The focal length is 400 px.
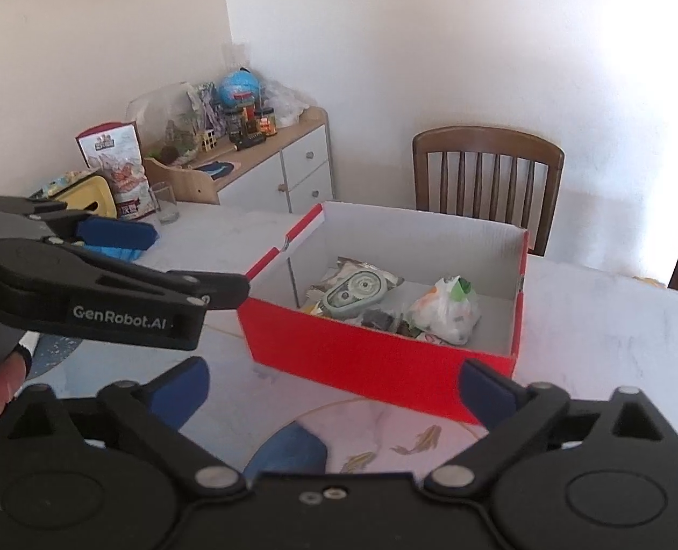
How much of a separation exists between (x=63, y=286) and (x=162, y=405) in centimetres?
5.9

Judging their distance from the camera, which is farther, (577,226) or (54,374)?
(577,226)

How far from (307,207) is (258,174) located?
30.3 cm

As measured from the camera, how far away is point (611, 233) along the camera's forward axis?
3.655 feet

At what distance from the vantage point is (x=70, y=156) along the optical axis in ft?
2.67

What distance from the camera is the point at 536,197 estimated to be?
1.10 meters

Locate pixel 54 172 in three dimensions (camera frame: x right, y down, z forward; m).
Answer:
(-0.701, -0.252, 0.782)

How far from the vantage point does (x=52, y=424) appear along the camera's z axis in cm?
6.2

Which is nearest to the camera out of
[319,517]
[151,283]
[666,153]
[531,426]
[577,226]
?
[319,517]

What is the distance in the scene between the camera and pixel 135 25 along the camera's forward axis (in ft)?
2.87

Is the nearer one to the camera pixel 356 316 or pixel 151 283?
pixel 151 283

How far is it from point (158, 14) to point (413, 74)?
81.4cm

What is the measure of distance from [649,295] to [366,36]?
106.3 cm

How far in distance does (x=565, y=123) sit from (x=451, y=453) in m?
1.07

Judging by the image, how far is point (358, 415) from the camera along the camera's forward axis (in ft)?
1.28

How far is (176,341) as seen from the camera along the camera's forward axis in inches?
5.93

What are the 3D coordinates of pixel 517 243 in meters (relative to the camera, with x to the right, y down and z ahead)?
(0.216, -0.037, 0.449)

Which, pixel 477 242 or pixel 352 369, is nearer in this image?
pixel 352 369

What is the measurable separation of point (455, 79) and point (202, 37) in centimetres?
84.1

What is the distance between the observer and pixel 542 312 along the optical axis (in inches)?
18.76

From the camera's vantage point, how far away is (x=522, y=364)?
0.41 metres

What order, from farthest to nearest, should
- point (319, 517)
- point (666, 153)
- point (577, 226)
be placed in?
point (577, 226)
point (666, 153)
point (319, 517)

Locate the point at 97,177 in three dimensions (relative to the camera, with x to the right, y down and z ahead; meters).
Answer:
(-0.517, -0.207, 0.726)
